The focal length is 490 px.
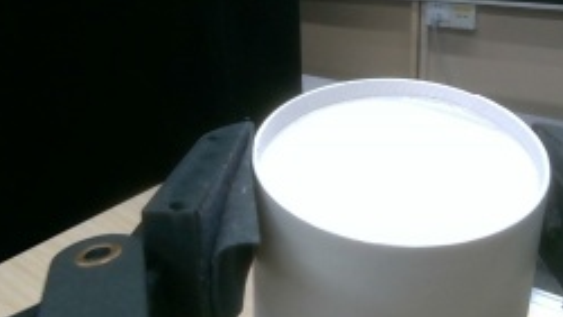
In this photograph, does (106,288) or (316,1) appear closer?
(106,288)

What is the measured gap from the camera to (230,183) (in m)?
0.09

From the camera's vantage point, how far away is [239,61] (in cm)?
137.8

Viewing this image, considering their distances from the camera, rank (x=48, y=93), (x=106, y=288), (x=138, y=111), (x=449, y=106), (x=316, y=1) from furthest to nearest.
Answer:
(x=316, y=1) → (x=138, y=111) → (x=48, y=93) → (x=449, y=106) → (x=106, y=288)

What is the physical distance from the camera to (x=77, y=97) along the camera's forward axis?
1.30m

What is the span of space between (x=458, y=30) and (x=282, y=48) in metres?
0.55

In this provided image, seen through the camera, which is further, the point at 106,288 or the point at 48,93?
the point at 48,93

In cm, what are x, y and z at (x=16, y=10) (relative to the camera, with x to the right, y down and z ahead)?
(-59.3, -33.9, 116.8)

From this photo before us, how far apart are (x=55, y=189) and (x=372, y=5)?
1.09 m

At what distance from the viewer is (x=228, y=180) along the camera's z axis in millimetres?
85

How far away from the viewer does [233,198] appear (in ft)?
0.28

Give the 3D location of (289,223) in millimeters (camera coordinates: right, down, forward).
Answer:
(2, 10, 79)

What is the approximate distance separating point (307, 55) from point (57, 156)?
37.19 inches

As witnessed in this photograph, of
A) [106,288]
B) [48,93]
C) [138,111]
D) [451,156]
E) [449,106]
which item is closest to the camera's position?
[106,288]

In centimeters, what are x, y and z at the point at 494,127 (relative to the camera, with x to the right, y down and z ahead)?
(4.4, -0.6, 9.6)

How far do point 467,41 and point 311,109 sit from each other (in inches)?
58.22

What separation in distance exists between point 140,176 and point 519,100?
3.745 ft

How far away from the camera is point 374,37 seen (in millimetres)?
1644

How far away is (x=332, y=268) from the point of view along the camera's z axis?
76 mm

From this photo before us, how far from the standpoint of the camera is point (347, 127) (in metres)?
0.10

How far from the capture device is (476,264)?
0.237 feet

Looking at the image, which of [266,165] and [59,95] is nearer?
[266,165]

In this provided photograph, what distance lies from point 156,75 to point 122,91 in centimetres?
10.6
